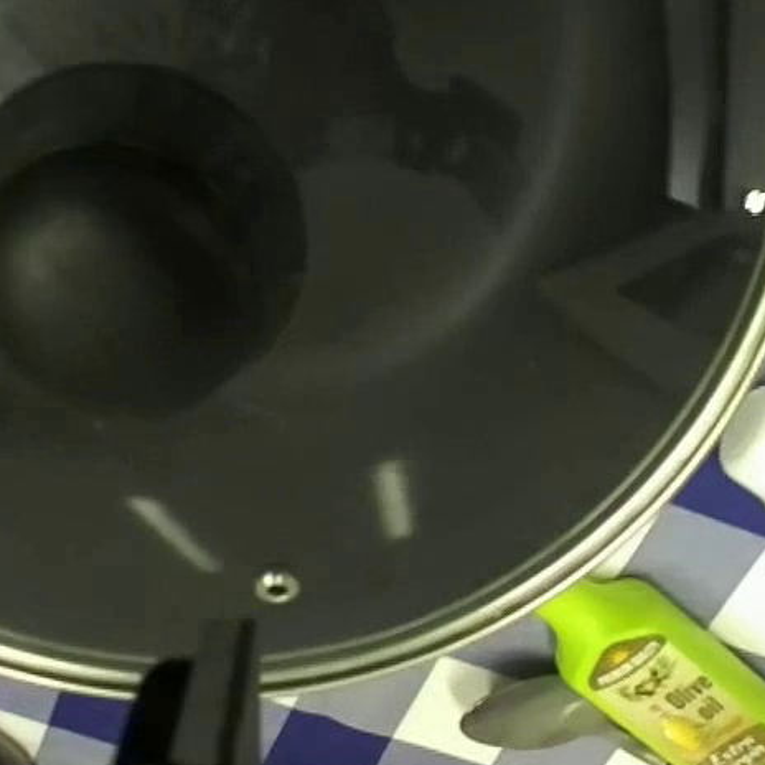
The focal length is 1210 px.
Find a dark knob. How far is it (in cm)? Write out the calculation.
Position in the image: (103, 256)
Edges: (32, 164), (196, 399)
Span in the image = sqrt((196 - 32)**2 + (399 - 164)**2) = 287 px
Actual span ~ 4.3 cm
Distance = focal length * actual span / span in the image = 1210 * 4.3 / 287 = 18.1 cm
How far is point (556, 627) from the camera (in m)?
0.414
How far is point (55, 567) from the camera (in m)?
0.292
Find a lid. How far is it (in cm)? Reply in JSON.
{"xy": [162, 281], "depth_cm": 18.4}
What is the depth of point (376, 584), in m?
0.295
